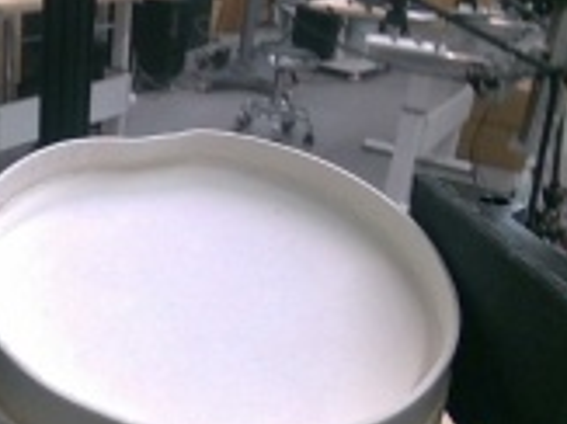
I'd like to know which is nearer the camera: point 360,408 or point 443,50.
point 360,408

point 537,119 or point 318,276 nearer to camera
point 318,276

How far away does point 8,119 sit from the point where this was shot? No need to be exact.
92 inches

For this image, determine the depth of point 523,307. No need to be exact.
3 inches

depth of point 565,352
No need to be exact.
3 inches

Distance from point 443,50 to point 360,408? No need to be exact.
67 inches

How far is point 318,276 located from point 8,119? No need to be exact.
95 inches

